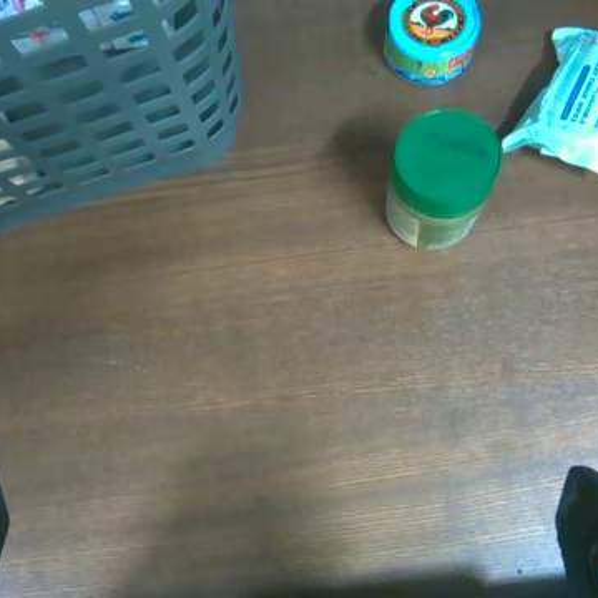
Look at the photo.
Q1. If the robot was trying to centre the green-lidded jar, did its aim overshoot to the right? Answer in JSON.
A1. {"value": "no"}

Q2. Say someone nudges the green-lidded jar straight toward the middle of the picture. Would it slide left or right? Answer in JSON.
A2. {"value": "left"}

